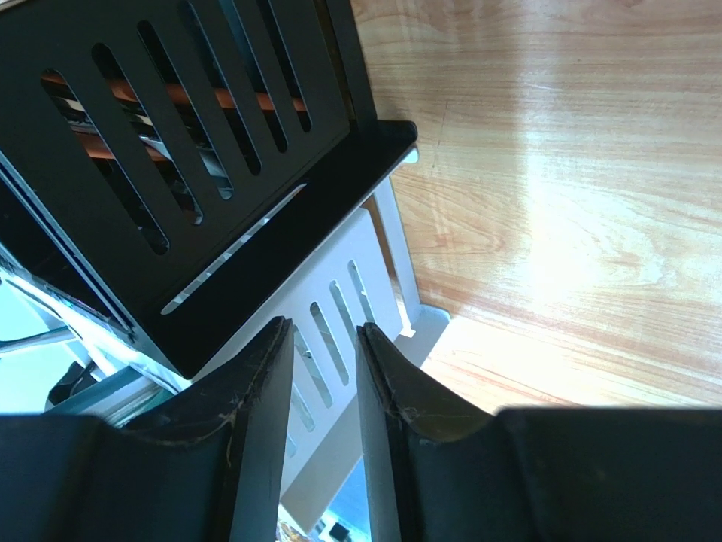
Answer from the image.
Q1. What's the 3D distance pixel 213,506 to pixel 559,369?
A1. Estimated: 8.8in.

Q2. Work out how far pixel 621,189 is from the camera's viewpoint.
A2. 6.6in, roughly.

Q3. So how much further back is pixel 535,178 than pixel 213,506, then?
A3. Just about 4.9in.

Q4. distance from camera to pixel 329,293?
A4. It's about 8.1in away.

